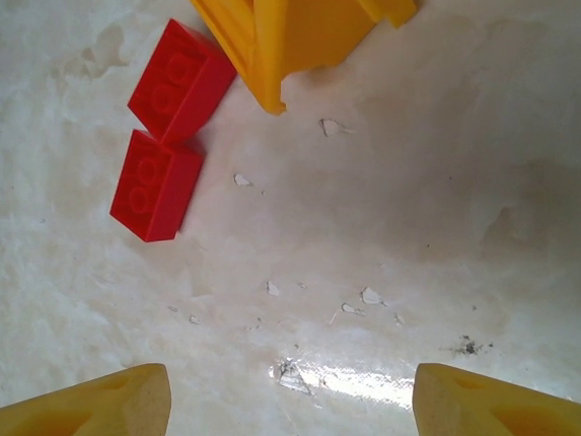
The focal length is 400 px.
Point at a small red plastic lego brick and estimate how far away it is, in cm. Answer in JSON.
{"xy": [159, 176], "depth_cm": 19.2}
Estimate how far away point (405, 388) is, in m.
0.160
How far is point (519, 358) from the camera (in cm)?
13.8
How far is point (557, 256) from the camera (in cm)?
13.1
